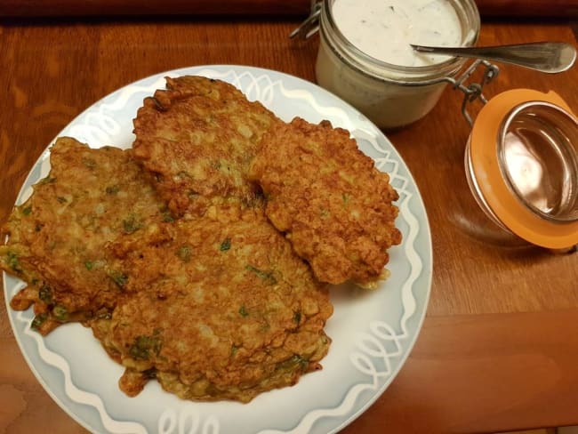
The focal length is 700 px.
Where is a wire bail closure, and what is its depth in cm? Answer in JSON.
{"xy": [473, 87], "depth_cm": 43.2}
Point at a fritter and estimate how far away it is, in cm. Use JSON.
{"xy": [217, 309], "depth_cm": 35.2}
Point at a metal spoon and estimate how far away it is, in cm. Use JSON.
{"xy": [516, 54], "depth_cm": 41.5}
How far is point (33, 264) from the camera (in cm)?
36.1
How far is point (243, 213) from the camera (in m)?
0.379
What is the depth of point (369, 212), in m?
0.375
